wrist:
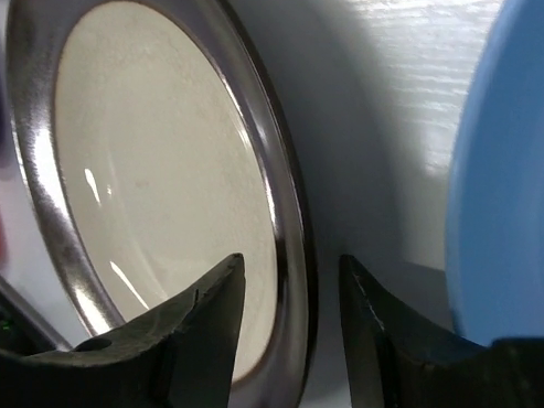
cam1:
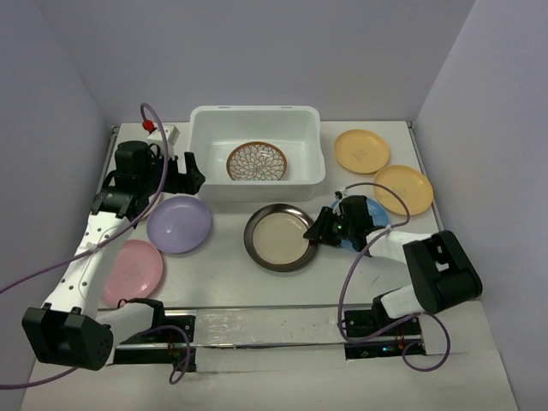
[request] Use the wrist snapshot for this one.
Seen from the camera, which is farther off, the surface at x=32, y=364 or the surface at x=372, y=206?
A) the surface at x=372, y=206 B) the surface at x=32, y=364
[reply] A)
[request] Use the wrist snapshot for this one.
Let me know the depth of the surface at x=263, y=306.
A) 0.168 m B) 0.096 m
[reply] A)
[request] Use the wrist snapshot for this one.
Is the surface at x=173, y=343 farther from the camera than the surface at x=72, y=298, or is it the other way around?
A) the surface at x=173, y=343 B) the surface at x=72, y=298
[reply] B)
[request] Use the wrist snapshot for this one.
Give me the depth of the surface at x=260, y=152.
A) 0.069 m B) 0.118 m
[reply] B)
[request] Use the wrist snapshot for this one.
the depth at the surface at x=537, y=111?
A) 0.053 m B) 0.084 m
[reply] B)
